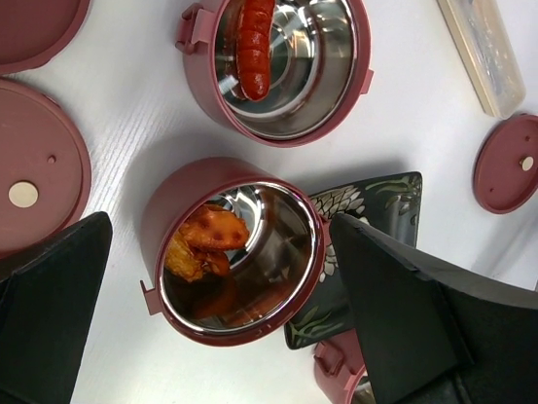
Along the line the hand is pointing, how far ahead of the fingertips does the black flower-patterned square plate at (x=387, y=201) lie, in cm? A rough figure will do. Approx. 18 centimeters.
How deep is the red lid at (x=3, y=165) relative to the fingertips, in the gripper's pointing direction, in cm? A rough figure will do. Approx. 11 centimeters.
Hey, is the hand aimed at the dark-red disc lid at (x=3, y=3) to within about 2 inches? No.
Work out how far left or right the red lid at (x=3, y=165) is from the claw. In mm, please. Left: 171 millimeters.
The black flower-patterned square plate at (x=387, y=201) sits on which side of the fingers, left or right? Right.
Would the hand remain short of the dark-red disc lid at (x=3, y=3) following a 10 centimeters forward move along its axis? Yes.
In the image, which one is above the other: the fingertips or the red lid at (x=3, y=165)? The red lid at (x=3, y=165).
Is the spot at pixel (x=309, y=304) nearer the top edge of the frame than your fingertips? No.
